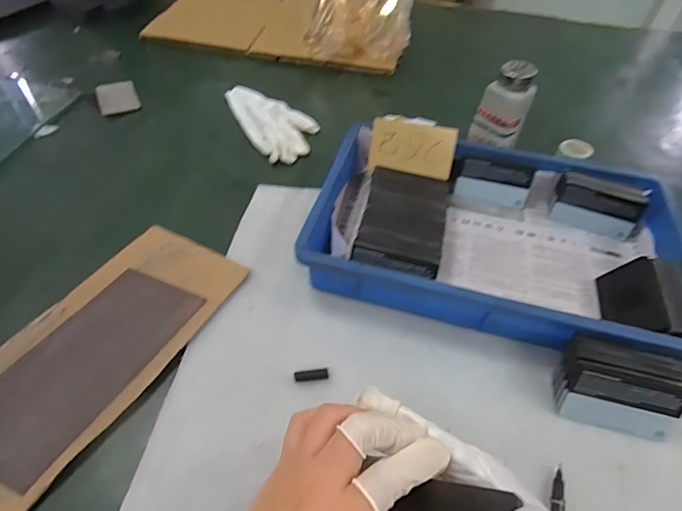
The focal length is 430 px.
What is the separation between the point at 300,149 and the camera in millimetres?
594

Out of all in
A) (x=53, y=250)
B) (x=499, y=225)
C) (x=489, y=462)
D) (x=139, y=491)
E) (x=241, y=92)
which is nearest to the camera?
(x=489, y=462)

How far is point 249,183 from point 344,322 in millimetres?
242

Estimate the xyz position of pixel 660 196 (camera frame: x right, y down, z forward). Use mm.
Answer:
(349, -65, 482)

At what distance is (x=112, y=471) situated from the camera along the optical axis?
1.039 ft

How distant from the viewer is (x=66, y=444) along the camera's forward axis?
1.061ft

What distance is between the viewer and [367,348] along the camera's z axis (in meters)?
0.41

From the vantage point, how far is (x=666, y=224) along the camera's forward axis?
0.46 metres

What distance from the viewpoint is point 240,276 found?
44.6cm

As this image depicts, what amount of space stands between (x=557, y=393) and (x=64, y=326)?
1.464ft

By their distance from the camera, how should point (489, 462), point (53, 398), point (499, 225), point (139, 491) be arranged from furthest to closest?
1. point (499, 225)
2. point (53, 398)
3. point (139, 491)
4. point (489, 462)

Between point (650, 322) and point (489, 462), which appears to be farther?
point (650, 322)

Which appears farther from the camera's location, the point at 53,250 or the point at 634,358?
the point at 53,250

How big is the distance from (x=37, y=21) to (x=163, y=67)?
303 millimetres

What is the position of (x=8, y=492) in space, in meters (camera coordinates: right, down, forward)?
(-0.238, 0.170, 0.301)

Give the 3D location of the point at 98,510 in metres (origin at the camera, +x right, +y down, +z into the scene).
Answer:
(-0.172, 0.181, 0.300)

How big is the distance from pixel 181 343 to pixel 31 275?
6.65 inches

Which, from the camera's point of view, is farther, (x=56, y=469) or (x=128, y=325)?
(x=128, y=325)

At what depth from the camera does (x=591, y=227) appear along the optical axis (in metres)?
0.51

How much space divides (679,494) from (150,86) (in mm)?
803

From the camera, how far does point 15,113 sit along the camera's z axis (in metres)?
0.66

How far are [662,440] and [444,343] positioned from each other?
186 millimetres

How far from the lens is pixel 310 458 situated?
9.06 inches
